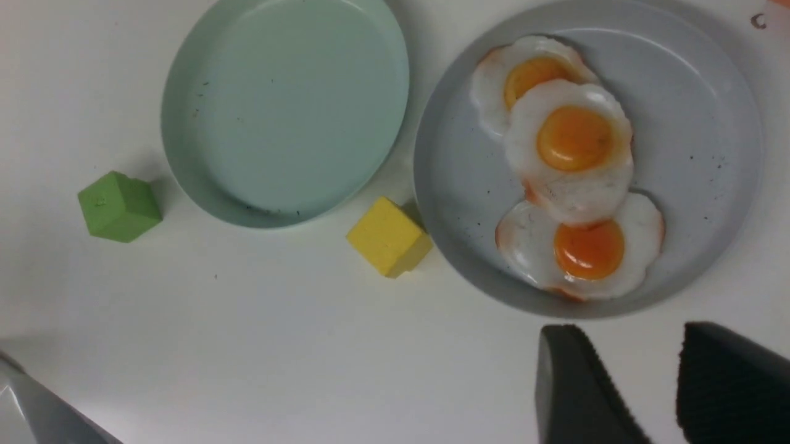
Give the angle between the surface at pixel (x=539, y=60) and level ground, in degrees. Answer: about 17 deg
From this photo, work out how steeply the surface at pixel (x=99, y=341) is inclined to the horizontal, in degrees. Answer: about 0 deg
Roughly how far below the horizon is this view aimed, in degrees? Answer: about 69 deg
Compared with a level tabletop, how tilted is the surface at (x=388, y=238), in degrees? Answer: about 1 deg
